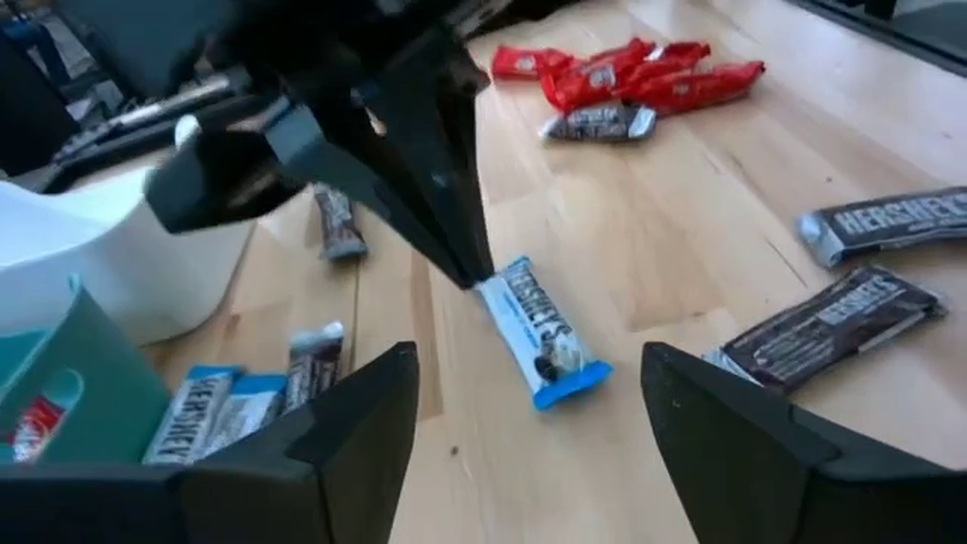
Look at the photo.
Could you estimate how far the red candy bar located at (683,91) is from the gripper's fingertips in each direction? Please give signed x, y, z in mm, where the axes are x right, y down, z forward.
(116, -139, 205)

